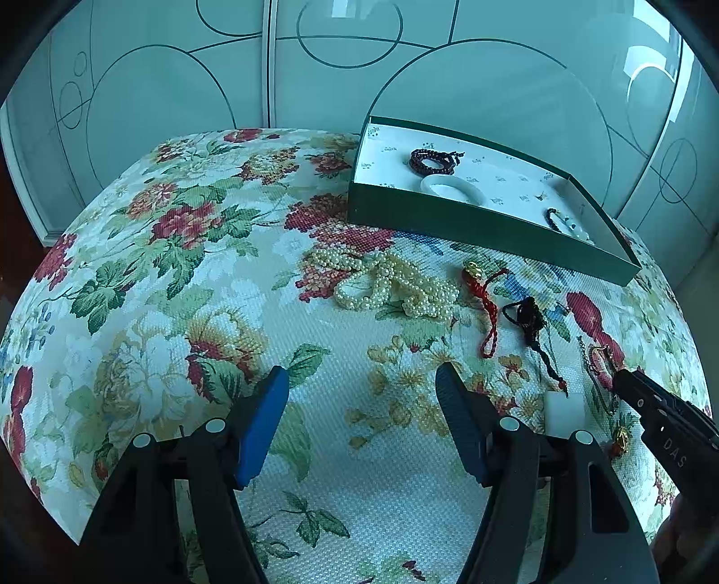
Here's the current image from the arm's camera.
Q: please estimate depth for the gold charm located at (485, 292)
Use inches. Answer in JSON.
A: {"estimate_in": 6.6}
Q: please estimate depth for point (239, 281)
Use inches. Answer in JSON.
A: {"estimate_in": 6.4}
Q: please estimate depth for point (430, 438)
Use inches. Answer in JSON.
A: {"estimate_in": 4.6}
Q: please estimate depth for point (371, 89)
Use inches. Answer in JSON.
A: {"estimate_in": 12.7}
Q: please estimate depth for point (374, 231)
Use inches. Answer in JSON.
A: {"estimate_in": 8.0}
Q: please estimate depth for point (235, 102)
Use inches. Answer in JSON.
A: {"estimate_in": 13.4}
